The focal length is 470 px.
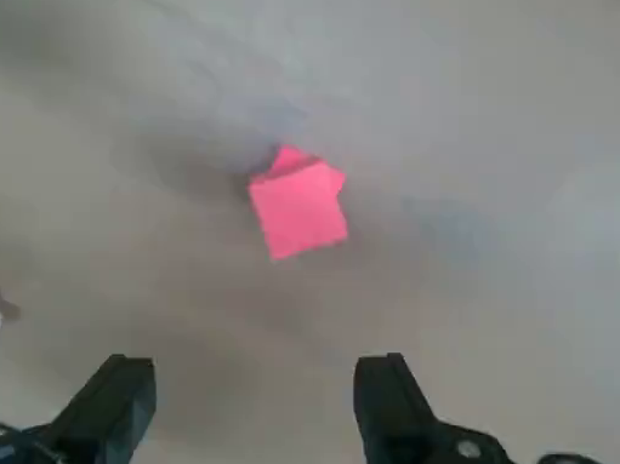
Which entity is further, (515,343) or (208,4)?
(515,343)

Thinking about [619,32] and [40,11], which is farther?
[619,32]

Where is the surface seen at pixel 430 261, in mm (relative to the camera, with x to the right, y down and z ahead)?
(124, 30, 496)

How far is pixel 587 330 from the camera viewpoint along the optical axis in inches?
20.83

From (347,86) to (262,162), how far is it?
0.110 m

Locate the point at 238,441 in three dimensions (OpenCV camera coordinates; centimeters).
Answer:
(-8.2, 23.8, 53.4)

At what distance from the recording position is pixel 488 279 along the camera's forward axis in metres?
0.506

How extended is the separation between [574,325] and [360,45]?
0.378 meters

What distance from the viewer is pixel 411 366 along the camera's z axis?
0.525 metres

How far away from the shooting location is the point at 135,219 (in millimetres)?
464

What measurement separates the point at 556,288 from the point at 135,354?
45.7cm

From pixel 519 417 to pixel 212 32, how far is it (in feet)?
1.744

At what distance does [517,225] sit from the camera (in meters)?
0.494

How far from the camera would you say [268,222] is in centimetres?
34.8

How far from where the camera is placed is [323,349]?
51.3 cm

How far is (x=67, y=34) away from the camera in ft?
1.368

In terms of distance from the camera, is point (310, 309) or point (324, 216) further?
point (310, 309)

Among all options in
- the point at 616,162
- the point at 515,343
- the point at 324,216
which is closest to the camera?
the point at 324,216

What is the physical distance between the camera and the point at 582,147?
0.478 metres

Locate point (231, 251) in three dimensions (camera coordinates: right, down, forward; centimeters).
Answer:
(-8.1, 2.0, 47.9)

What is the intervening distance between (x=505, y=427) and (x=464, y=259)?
212mm

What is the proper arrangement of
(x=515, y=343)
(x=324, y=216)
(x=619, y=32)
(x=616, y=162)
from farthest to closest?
(x=515, y=343), (x=616, y=162), (x=619, y=32), (x=324, y=216)

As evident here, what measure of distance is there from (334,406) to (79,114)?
16.01 inches
